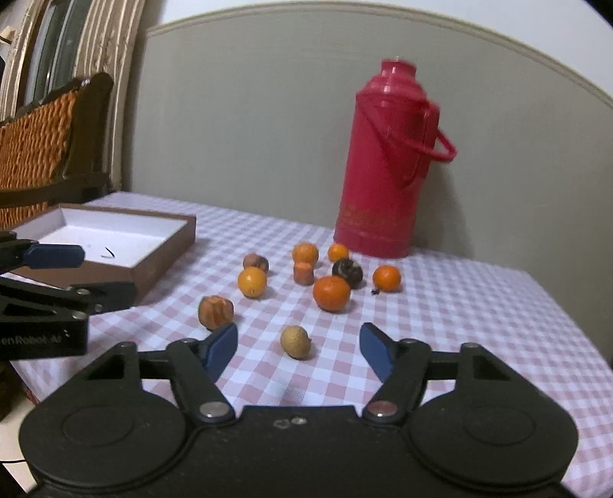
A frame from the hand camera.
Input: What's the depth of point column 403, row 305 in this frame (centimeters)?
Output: 34 centimeters
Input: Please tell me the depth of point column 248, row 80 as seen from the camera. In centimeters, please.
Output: 59 centimeters
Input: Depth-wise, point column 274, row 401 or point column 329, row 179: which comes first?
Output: point column 274, row 401
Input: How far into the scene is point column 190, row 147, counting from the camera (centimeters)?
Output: 70 centimeters
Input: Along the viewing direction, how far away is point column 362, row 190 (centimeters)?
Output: 47 centimeters
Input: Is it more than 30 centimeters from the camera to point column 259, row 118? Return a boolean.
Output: true
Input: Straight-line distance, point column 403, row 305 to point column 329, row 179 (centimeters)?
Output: 37 centimeters
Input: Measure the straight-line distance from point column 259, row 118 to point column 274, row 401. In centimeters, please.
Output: 62 centimeters
